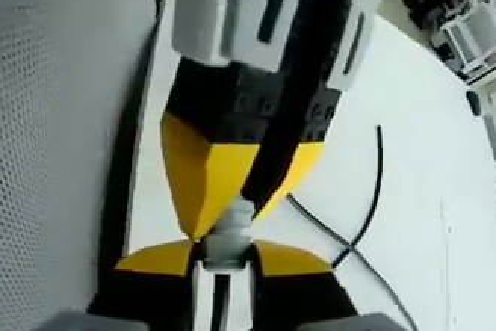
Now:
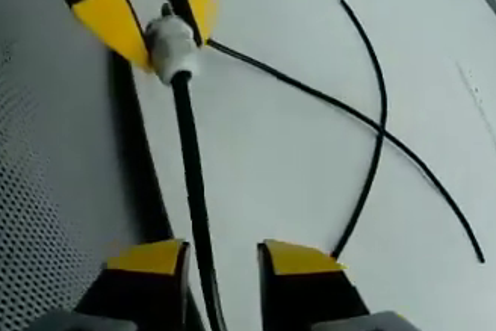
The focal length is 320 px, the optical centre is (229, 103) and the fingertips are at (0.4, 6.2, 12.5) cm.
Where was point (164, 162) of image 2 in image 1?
[146, 193]
